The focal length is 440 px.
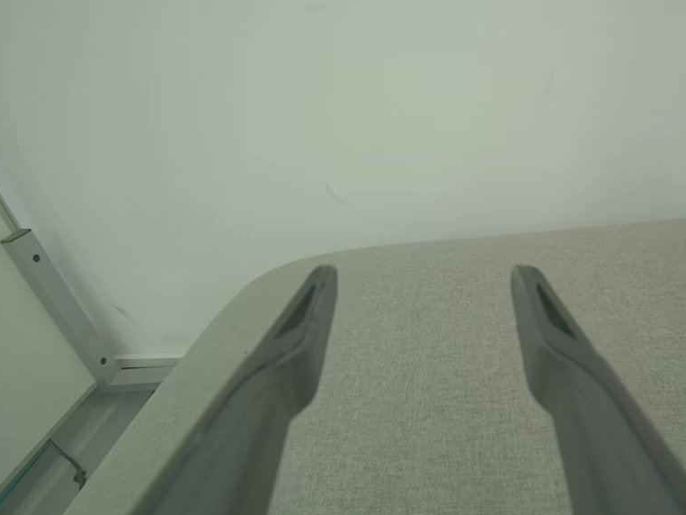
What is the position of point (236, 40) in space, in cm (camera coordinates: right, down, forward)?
(-13.2, -26.9, 55.7)

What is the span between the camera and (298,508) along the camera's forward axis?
0.245m

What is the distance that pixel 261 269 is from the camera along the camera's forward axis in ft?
2.408

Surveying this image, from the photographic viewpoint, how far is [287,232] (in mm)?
687

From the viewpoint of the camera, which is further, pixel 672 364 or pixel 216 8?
pixel 216 8

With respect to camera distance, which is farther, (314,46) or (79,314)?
(79,314)

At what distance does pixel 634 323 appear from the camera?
0.273 metres

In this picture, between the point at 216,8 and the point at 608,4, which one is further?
the point at 216,8

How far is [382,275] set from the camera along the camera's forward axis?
426 millimetres

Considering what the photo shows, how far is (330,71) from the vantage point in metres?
0.548

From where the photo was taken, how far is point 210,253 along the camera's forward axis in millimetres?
741

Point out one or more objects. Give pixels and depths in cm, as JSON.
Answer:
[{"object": "metal wall rail", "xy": [57, 304], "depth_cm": 78.2}]

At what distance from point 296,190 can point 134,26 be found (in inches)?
11.15

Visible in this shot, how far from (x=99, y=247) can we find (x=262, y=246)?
0.282 meters

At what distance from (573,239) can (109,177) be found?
65.3 cm

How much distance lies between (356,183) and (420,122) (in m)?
0.124

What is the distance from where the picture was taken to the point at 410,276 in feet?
1.345

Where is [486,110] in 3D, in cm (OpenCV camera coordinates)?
(17.8, -18.4, 52.2)
